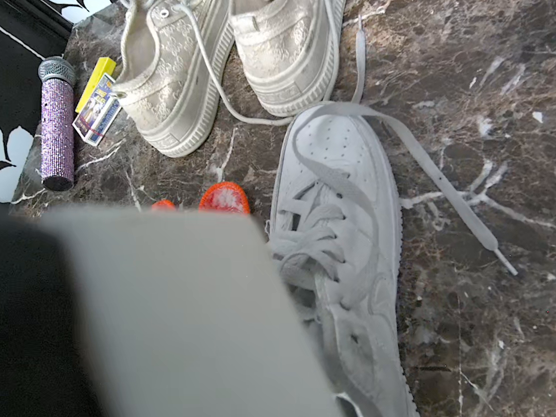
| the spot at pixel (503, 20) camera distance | 0.234 m |
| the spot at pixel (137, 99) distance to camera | 0.332 m |
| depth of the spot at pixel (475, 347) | 0.187 m |
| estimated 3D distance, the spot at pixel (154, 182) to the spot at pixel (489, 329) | 0.356 m |
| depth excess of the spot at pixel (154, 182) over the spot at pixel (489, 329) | 0.218 m |
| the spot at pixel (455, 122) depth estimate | 0.233 m |
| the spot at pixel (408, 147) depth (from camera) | 0.243 m |
